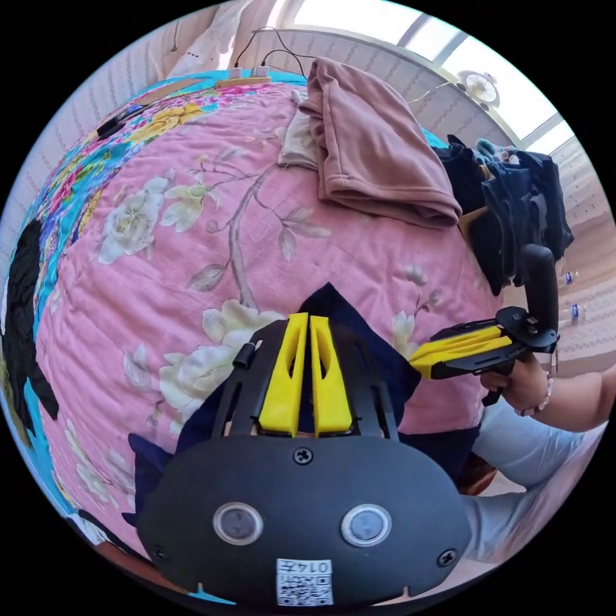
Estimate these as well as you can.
Seen from the camera, the point at (x=306, y=223) lies at a depth of 0.23 metres.
The estimated distance from the pink floral quilt at (x=359, y=256) to the point at (x=306, y=223) is 0.09 metres.
Out of the point at (x=375, y=221) and the point at (x=195, y=401), closest to the camera is the point at (x=195, y=401).
